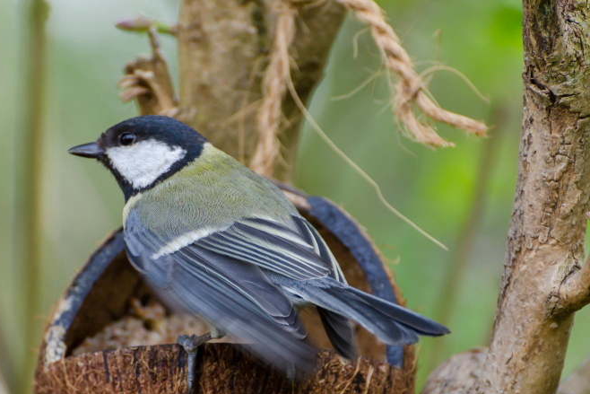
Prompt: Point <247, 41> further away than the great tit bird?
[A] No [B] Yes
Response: B

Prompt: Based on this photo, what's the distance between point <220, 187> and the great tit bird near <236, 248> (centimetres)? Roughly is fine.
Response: 3cm

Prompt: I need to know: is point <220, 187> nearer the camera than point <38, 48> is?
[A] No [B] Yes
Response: B

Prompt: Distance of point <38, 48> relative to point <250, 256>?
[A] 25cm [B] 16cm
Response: B

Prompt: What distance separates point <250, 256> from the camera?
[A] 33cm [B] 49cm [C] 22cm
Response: A

